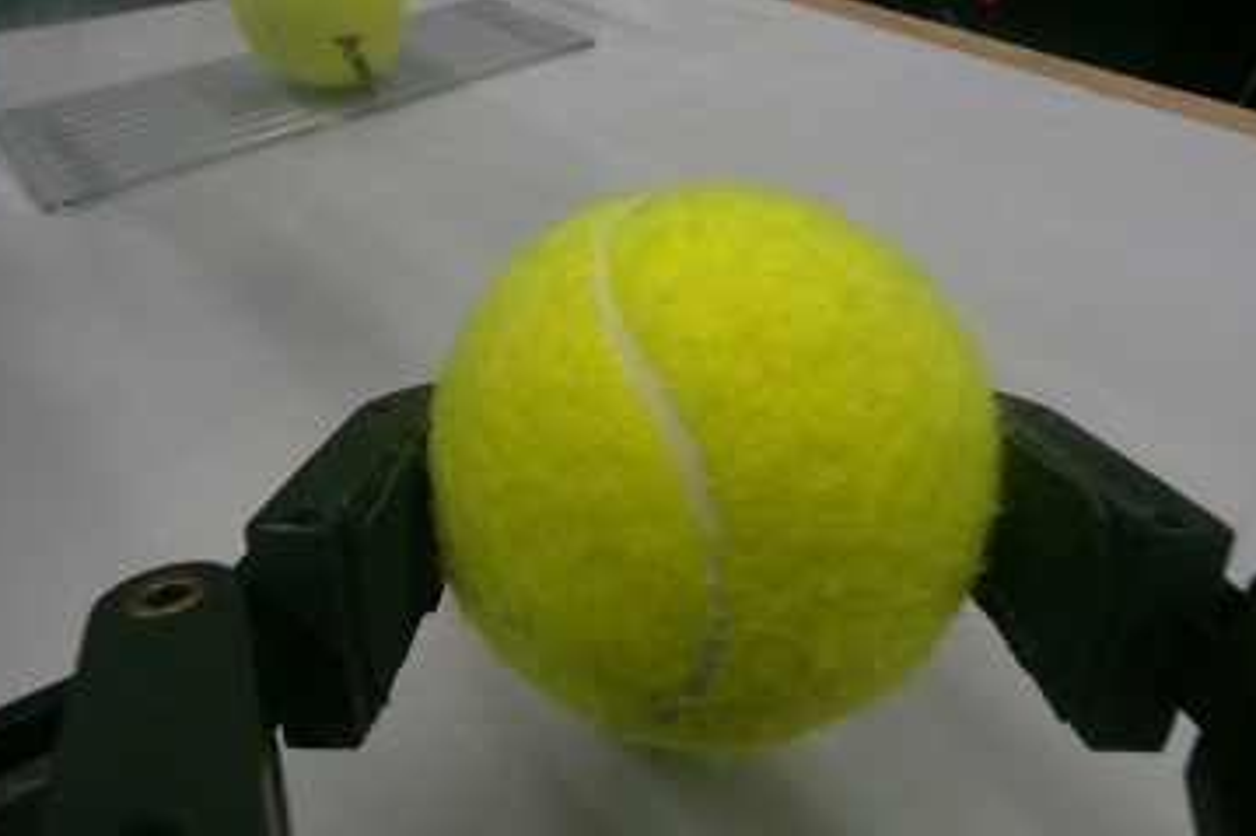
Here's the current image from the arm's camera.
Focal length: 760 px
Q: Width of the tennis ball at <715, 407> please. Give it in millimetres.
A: Probably around 60 mm.
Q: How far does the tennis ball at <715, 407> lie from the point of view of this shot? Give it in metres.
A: It's 0.07 m away.
